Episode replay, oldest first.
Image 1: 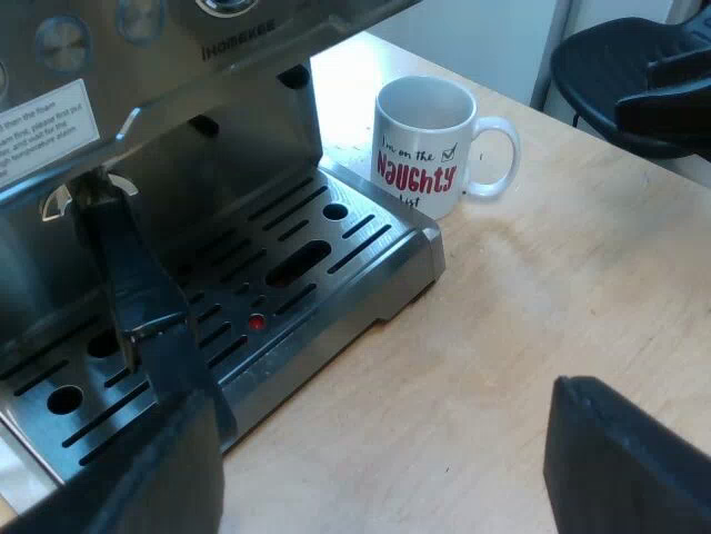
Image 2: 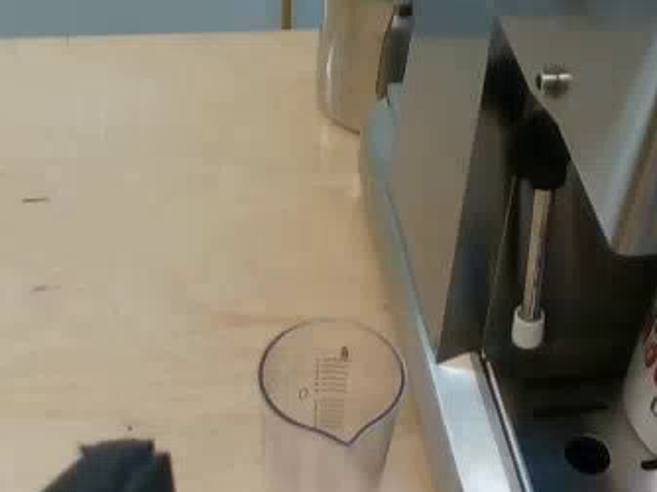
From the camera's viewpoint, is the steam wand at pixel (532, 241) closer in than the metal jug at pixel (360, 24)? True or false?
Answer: True
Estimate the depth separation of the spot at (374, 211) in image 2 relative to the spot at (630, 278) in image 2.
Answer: 12.6 centimetres
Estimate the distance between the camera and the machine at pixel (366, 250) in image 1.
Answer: 47.0 centimetres
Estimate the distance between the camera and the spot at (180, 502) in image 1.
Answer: 9.9 centimetres
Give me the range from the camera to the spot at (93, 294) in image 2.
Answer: 59.5 centimetres
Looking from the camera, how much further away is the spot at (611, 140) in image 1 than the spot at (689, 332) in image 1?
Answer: 52.3 centimetres
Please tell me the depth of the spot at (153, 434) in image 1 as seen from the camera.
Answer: 9.7 centimetres
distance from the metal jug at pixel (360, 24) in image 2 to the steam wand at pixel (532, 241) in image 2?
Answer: 23.4 centimetres
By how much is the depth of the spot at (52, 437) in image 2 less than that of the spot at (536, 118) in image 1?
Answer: 15.9 centimetres
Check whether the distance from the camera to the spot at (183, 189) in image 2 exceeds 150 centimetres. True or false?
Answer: False
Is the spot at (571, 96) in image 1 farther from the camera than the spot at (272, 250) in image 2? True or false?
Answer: True
